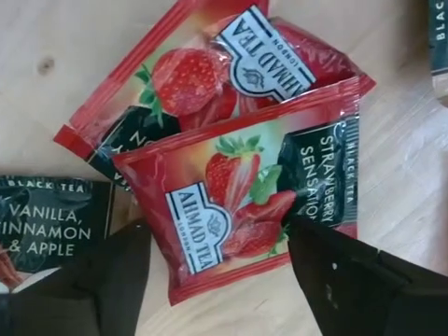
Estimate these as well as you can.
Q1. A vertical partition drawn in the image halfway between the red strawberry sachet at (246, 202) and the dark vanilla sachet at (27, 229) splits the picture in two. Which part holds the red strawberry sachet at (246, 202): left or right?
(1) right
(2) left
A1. 1

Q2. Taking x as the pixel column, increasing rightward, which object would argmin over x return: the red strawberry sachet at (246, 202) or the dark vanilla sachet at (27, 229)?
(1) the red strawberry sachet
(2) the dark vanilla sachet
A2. 2

